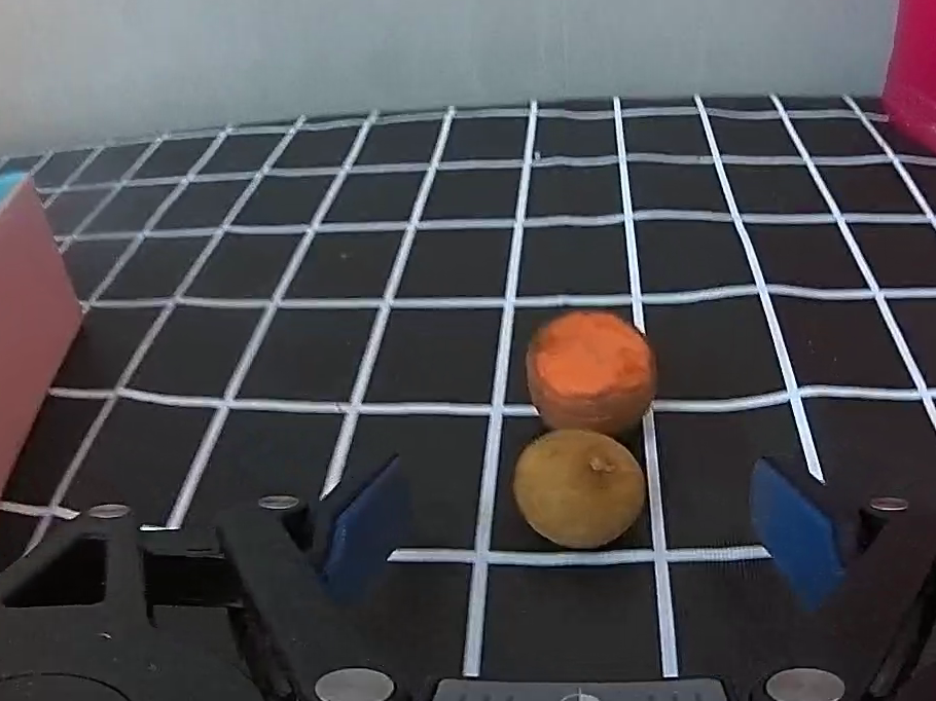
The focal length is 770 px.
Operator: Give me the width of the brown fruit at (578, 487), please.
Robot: Around 2.7 cm across.
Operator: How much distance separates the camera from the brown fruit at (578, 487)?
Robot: Its depth is about 15.0 cm.
